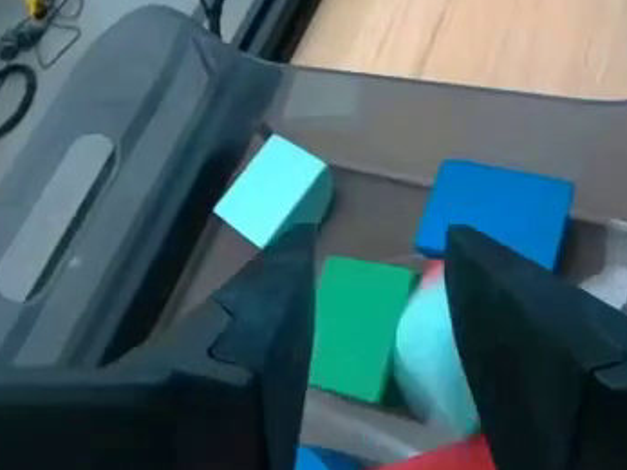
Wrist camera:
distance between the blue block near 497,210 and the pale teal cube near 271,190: 0.08 m
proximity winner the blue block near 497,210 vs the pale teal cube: the blue block
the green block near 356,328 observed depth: 0.16 m
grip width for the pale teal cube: 0.03 m
